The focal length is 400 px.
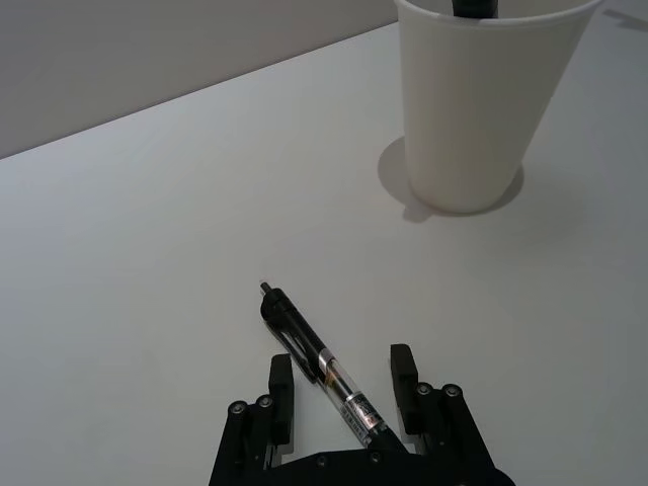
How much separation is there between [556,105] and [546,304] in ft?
0.629

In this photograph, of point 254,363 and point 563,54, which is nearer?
point 563,54

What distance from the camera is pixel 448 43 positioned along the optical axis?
17.4cm

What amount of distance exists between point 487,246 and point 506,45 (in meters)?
0.129

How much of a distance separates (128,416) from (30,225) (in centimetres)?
15.8

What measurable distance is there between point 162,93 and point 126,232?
183 mm

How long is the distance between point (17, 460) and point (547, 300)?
29.4 cm

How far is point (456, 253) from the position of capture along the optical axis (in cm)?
25.4

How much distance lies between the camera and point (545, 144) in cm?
30.8

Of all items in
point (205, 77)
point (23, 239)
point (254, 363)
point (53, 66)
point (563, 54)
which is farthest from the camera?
point (205, 77)

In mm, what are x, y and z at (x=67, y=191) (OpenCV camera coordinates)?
(-189, -33, 290)

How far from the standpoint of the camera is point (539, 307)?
0.230 m

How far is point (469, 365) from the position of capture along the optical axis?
21.1cm

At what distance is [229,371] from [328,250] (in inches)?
3.72

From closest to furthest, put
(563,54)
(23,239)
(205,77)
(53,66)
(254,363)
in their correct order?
(563,54), (254,363), (23,239), (53,66), (205,77)

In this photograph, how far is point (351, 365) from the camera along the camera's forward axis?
214mm

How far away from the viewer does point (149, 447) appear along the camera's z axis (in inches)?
7.78

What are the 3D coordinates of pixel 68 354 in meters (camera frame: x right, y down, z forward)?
(-0.146, 0.067, 0.224)

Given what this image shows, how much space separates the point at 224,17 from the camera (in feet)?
1.223

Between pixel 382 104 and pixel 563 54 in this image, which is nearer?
pixel 563 54

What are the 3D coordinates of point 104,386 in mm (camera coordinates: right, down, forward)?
(-120, 81, 215)

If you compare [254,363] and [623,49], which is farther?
[623,49]

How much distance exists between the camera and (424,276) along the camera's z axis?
0.245 meters
